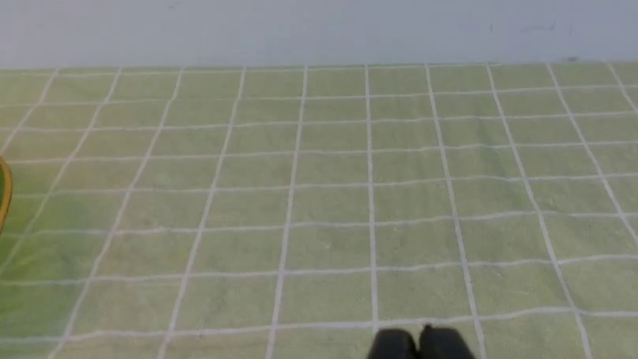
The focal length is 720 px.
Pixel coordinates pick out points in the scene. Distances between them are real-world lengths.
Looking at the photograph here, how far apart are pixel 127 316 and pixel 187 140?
0.576 feet

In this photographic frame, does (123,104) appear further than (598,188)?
Yes

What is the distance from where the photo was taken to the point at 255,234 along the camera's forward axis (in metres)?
0.44

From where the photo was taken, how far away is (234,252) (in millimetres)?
429

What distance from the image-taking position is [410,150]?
0.51 metres

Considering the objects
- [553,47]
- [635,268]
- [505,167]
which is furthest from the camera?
[553,47]

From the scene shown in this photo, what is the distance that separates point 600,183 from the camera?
463 mm

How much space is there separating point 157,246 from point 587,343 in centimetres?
25.0

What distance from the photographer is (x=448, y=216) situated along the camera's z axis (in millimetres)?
444

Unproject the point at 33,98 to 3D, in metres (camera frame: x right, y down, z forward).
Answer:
(-0.225, -0.064, 0.602)

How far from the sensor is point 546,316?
36.9cm

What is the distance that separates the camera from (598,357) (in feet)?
1.13

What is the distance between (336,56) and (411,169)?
168 millimetres

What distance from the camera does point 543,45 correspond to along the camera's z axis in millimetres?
599

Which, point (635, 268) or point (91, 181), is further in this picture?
point (91, 181)

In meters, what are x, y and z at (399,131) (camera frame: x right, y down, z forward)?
(0.060, -0.036, 0.532)

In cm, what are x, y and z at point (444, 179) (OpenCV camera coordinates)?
(8.4, 0.0, 47.7)

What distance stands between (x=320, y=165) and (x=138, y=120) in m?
0.15

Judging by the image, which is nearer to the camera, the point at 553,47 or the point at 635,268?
the point at 635,268

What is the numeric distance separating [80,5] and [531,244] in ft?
1.34

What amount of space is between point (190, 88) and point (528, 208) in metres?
0.30

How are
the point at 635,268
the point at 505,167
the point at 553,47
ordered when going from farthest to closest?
the point at 553,47 → the point at 505,167 → the point at 635,268

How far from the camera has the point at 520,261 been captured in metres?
0.41
